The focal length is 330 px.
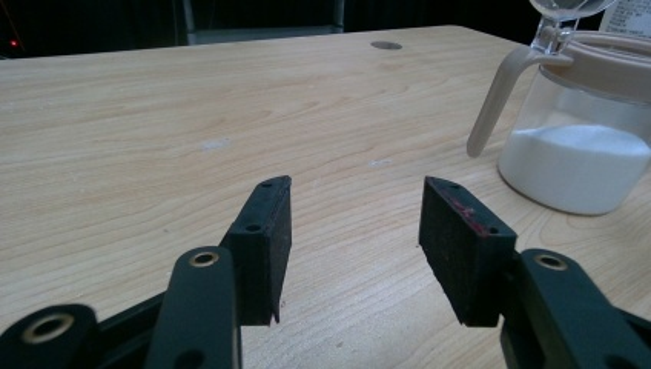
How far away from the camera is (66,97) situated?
30.6 centimetres

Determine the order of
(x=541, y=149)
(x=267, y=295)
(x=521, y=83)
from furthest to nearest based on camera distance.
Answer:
(x=521, y=83) → (x=541, y=149) → (x=267, y=295)

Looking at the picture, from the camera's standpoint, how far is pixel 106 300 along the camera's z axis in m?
0.147

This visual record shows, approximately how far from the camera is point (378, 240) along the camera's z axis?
0.185m

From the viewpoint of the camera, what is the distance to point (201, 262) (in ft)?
0.232

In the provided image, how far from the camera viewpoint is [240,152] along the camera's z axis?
9.78 inches

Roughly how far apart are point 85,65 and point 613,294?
50.0cm

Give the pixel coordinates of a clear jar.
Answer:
(584, 154)

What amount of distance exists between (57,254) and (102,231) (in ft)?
0.070

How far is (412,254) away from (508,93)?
0.110m

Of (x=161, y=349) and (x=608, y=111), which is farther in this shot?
(x=608, y=111)

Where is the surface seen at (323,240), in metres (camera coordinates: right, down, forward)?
(0.000, 0.031, 0.183)

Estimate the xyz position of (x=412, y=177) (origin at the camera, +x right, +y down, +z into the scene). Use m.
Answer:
(0.062, -0.005, 0.235)

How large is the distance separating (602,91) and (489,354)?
0.472 ft

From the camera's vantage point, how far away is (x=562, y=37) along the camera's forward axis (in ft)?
0.562

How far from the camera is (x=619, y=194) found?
204 mm

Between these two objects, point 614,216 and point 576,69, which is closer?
point 576,69

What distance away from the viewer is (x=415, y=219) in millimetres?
201
